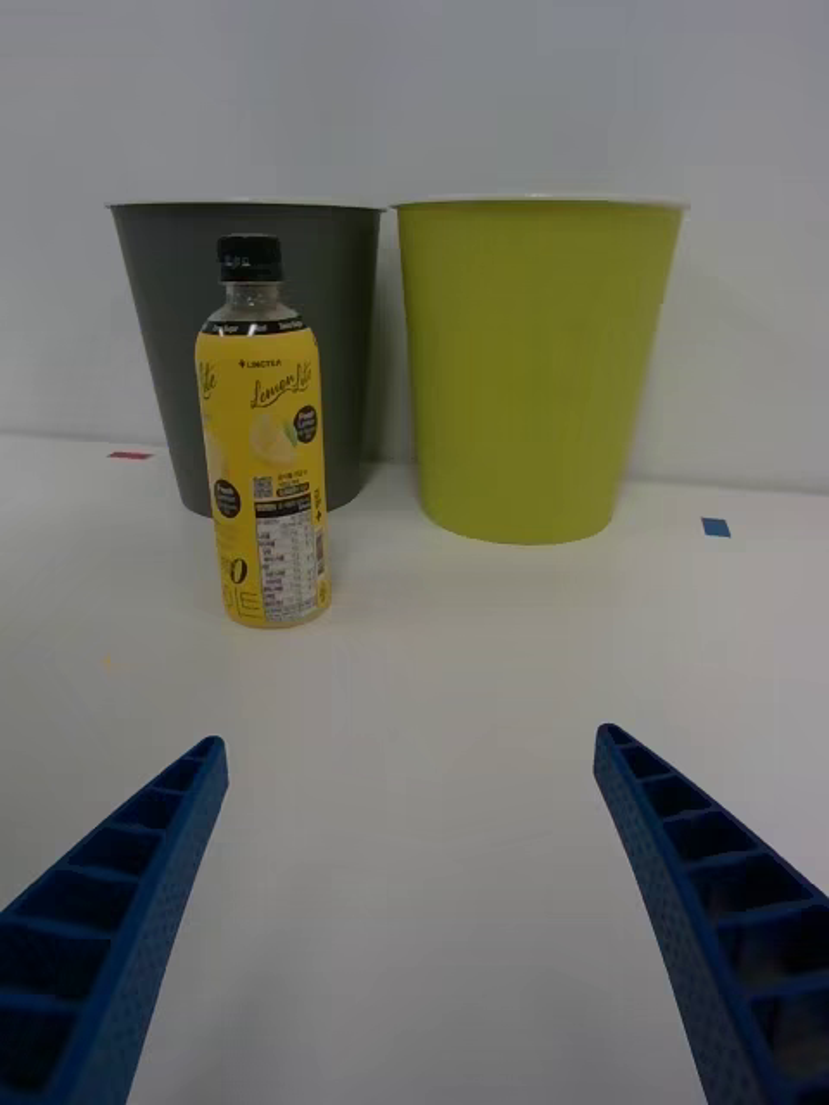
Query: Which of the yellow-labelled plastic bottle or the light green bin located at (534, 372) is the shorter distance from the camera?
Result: the yellow-labelled plastic bottle
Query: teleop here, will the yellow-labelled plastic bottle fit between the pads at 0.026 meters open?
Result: no
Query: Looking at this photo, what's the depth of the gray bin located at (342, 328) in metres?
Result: about 0.494 meters
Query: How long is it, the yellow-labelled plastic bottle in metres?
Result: about 0.203 meters
